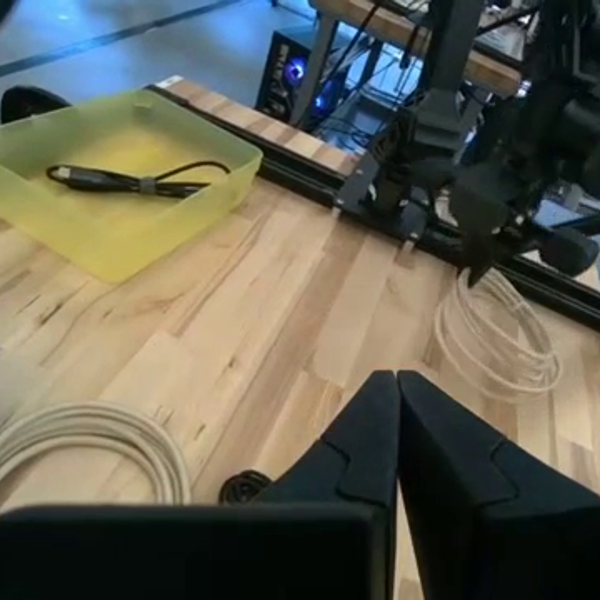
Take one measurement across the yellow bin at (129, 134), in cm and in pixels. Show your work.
Actual size ≈ 28.4 cm
Edge pixels: (5, 217), (259, 150)
Size in the image = √((259 - 5)² + (217 - 150)²) = 263 px
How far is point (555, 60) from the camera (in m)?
0.423
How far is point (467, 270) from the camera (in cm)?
56.5
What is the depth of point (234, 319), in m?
0.528
